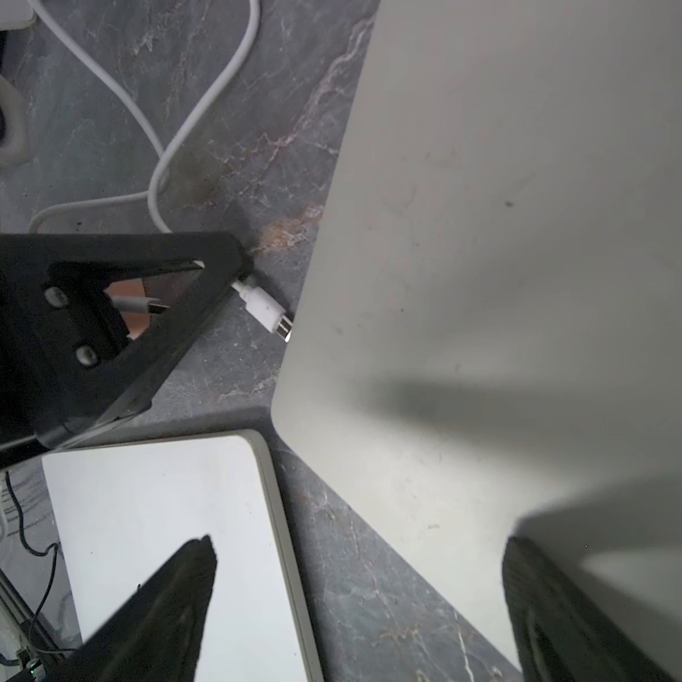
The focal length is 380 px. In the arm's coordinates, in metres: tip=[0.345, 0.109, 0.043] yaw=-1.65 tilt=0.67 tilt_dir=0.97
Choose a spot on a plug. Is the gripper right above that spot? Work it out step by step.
Plug: at (267, 308)
Spot straight below the gripper: (412, 507)
Offset right in the image ≈ -0.071 m
Offset up in the image ≈ 0.053 m
Image right, in the arm's axes = (cos(yaw), sin(yaw)) = (cos(-1.65), sin(-1.65)) = (-0.079, -0.997)
Image up, in the arm's axes = (-sin(yaw), cos(yaw)) = (0.997, -0.079)
Move = offset right * image right + offset up * image up = -0.071 * (-0.079, -0.997) + 0.053 * (0.997, -0.079) = (0.058, 0.067) m
Target = tip + move = (0.345, 0.109) + (0.058, 0.067) = (0.403, 0.176) m
Distance to move = sqrt(0.058^2 + 0.067^2) = 0.089 m
Lined up (within 0.02 m)? 0.089 >= 0.02, so no
